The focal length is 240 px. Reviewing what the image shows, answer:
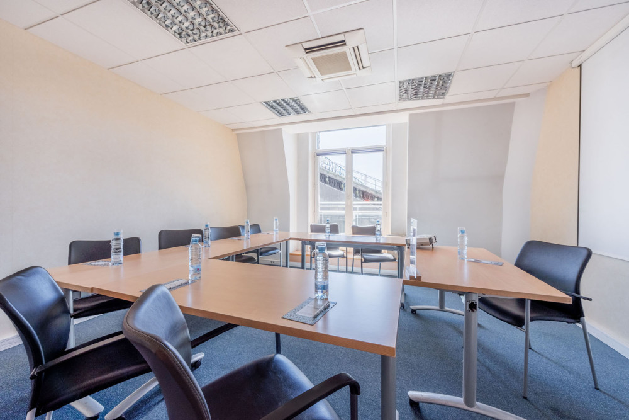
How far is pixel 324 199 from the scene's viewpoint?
5500 millimetres

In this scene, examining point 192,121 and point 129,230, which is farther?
point 192,121

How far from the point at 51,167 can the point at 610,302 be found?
532 cm

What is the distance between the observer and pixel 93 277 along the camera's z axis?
1.54 metres

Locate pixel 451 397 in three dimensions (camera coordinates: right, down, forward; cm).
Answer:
(84, 114, 150)

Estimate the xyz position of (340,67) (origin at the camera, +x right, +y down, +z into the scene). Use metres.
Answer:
(0.28, -1.51, 2.58)

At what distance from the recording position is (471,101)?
3.53m

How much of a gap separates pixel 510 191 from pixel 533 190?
264 millimetres

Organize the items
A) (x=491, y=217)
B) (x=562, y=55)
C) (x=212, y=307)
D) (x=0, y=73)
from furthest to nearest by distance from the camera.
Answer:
(x=491, y=217) → (x=562, y=55) → (x=0, y=73) → (x=212, y=307)

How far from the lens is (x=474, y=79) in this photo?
2.92 metres

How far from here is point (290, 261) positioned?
5.26 metres

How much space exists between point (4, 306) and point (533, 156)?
500 centimetres

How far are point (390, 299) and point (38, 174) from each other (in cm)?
321

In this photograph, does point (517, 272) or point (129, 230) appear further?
point (129, 230)

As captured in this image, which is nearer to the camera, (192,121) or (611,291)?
(611,291)

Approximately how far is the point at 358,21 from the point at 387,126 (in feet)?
10.1

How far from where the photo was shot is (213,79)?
2928 millimetres

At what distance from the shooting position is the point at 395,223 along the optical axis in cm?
489

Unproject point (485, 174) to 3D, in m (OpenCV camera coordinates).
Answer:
(2.67, -0.55, 3.81)

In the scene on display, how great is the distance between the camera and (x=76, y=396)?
972 mm

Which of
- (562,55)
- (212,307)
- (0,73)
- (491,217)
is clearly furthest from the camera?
(491,217)

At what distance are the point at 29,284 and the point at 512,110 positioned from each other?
16.7ft

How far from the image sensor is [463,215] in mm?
3969
